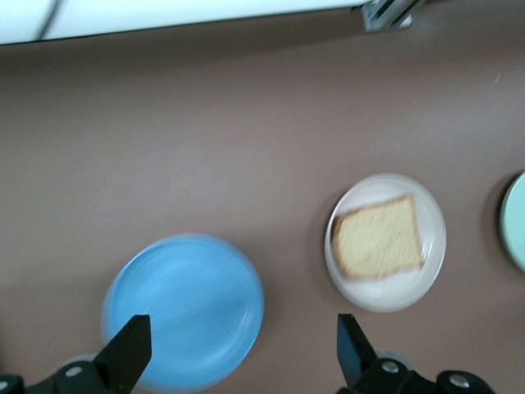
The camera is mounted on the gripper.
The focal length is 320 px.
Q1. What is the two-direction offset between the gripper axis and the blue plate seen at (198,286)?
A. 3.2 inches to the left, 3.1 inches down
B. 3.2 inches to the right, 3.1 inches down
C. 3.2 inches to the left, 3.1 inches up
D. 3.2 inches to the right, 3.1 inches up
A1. A

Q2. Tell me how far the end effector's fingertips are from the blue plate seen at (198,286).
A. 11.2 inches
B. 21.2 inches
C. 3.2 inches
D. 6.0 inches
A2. A

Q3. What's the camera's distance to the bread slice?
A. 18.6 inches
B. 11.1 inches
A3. A

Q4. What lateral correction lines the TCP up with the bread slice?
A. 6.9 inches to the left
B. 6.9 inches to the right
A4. B

